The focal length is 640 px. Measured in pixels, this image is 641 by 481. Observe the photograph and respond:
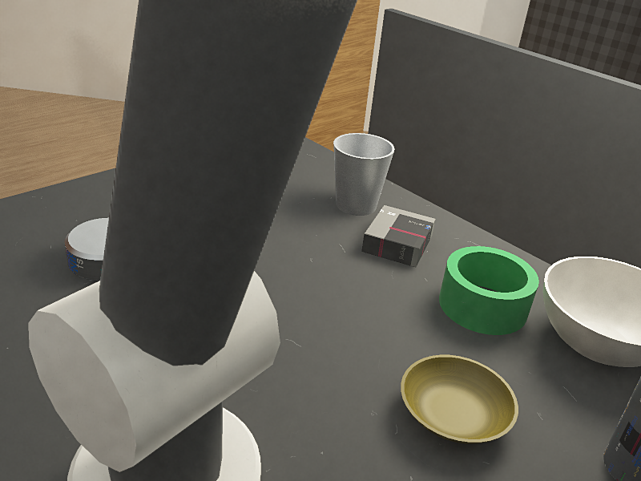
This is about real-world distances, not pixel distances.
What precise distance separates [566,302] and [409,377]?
23.4 centimetres

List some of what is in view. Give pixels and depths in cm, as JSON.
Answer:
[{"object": "bowl", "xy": [597, 306], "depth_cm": 72.1}, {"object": "box", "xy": [398, 236], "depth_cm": 78.3}, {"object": "cup", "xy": [360, 172], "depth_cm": 82.7}]

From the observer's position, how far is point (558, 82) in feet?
3.251

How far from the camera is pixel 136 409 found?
0.340 m

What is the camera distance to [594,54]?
7.817ft

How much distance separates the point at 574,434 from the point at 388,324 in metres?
0.207

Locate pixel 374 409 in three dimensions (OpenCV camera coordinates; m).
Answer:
(0.049, 0.152, 0.580)

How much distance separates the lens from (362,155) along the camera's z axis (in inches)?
35.07

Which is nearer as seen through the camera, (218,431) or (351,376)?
(218,431)

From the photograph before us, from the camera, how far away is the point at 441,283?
0.755 metres

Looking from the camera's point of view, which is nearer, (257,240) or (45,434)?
(257,240)

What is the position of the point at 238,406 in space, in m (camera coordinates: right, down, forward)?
(-0.073, 0.147, 0.570)

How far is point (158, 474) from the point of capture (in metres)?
0.417

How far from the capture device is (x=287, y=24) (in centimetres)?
21.9

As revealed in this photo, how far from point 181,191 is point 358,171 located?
0.572 m

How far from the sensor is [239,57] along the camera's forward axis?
0.226 meters

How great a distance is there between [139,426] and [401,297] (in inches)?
16.78

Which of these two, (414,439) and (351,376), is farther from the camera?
(351,376)
